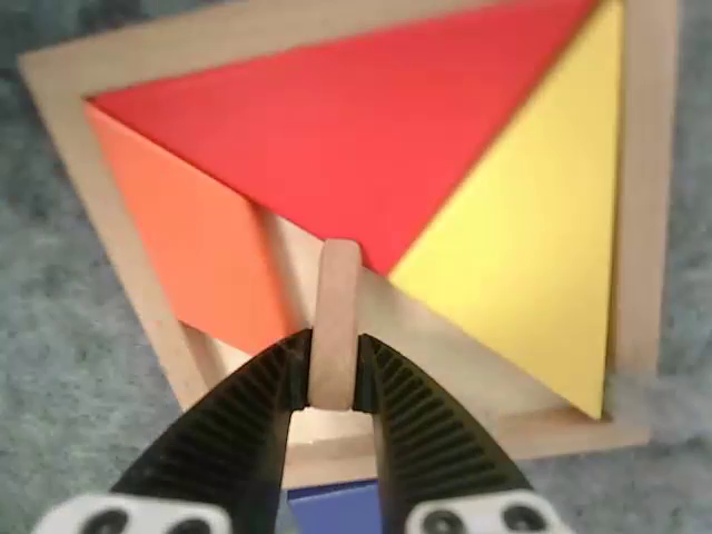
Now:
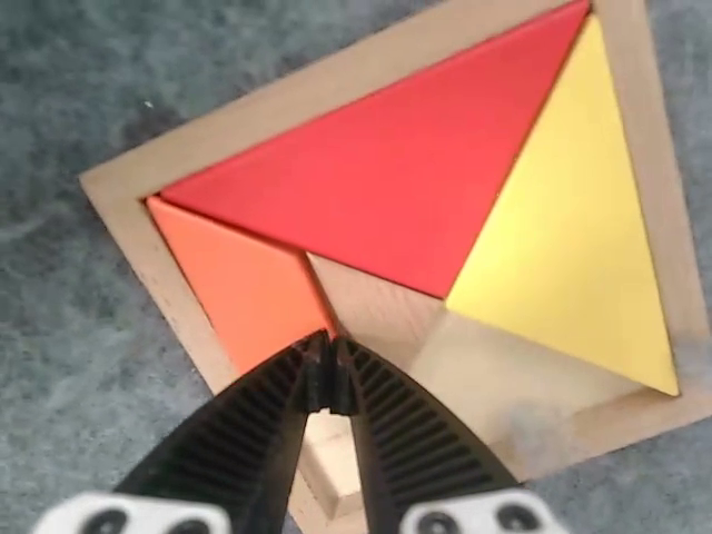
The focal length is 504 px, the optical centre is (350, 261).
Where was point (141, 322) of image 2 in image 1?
[73, 230]
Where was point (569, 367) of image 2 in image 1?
[506, 369]
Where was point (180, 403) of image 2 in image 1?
[106, 323]
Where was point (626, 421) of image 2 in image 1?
[550, 433]
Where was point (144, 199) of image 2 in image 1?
[88, 98]
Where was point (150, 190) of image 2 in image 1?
[96, 90]
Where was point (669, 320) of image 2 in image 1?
[617, 345]
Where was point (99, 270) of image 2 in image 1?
[36, 166]
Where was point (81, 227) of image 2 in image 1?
[21, 113]
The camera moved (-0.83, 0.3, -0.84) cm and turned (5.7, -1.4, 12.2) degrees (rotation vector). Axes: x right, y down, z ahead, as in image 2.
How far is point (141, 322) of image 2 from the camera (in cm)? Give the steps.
Same point in image 1: (73, 230)
Lens distortion: small
Without the rotation = (73, 230) rotated by (-5.7, 1.4, -12.2) degrees = (93, 337)
Parallax in x = 93 - 141 = -48 px
Pixels from centre = 93 - 350 = -257 px
Depth = (focal length × move right - pixels from centre × move ahead) / parallax = (504 × (-0.83) - (-257) × (-0.84)) / (-48) = (-418.32 - 215.88) / (-48) = -634.2 / (-48) = 13.2 cm
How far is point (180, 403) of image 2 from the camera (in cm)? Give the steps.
Same point in image 1: (106, 323)
Lens distortion: small
Without the rotation = (106, 323) rotated by (-5.7, 1.4, -12.2) degrees = (140, 423)
Parallax in x = 140 - 180 = -40 px
Pixels from centre = 140 - 350 = -210 px
Depth = (focal length × move right - pixels from centre × move ahead) / parallax = (504 × (-0.83) - (-210) × (-0.84)) / (-40) = (-418.32 - 176.4) / (-40) = -594.72 / (-40) = 14.9 cm
